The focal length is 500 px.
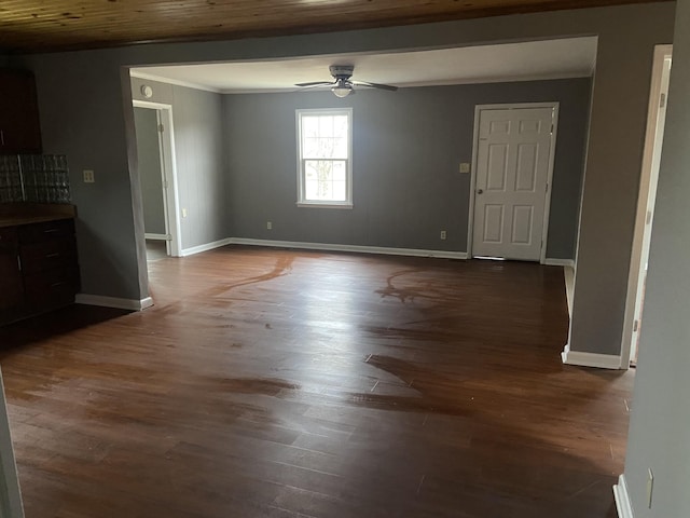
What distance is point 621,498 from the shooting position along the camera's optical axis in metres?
2.01

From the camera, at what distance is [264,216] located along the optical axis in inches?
315

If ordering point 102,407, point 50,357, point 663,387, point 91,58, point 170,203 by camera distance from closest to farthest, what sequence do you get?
point 663,387 → point 102,407 → point 50,357 → point 91,58 → point 170,203

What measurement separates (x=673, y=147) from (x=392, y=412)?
187 cm

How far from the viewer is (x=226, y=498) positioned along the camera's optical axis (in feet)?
6.85

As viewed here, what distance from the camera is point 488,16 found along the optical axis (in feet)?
10.5

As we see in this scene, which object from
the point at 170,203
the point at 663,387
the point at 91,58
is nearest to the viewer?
the point at 663,387

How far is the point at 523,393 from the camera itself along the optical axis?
3.03m

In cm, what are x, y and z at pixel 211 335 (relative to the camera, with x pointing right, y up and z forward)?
(-108, -61, 401)

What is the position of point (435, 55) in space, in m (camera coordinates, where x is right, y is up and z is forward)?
(0.87, 1.96, 4.79)

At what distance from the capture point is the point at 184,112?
22.9ft

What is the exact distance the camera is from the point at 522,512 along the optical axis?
2.01 meters

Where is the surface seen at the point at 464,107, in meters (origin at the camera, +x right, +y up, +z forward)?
(1.58, 2.01, 6.60)

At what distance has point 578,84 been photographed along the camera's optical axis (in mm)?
6074

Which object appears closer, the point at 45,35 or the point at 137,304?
the point at 45,35

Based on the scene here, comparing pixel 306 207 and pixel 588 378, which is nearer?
pixel 588 378

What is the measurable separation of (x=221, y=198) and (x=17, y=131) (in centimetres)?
368

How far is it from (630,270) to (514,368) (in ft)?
3.27

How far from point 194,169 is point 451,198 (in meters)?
3.75

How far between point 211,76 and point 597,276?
198 inches

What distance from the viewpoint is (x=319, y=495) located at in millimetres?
2100

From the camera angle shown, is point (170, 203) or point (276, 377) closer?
point (276, 377)

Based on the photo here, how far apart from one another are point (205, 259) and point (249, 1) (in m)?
4.47
